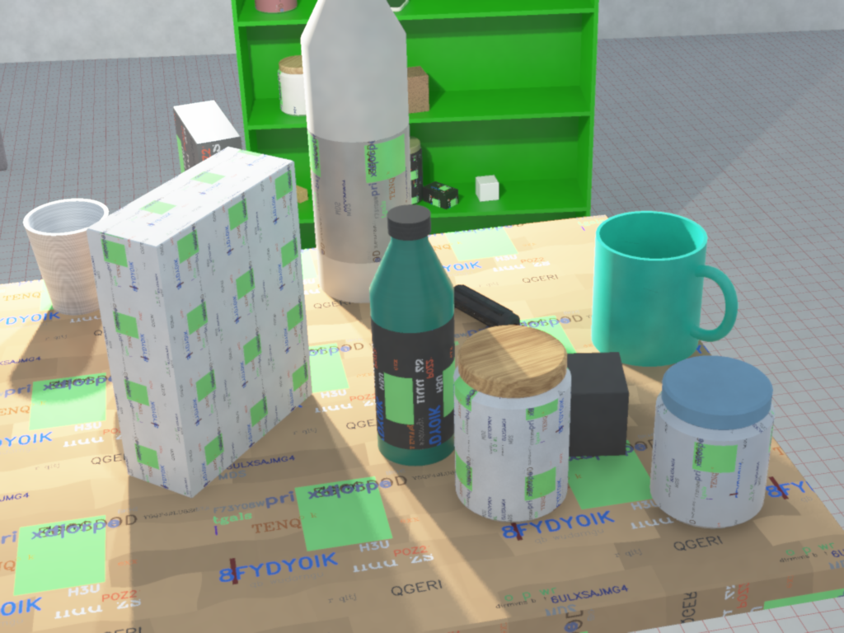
[request] Can you estimate how far the jar near (x=712, y=441) is from the surface at (x=565, y=630)? Roughly is fine. Don't use digits.
[reply] one hundred fifty-five millimetres
[request] Can you estimate how far the screwdriver near (x=483, y=307) is from the box near (x=203, y=316)? Roughly is fine. Don't use digits.
[reply] three hundred eight millimetres
[request] Can you estimate how far the surface at (x=797, y=395) is from the cup near (x=66, y=252)? Roughly is fine. Don't use digits.
[reply] one thousand eight hundred thirty-three millimetres
[request] Can you estimate how far the surface at (x=439, y=410) is from the surface at (x=367, y=146)? Roughly is fine. Don't use digits.
[reply] two hundred seventy millimetres
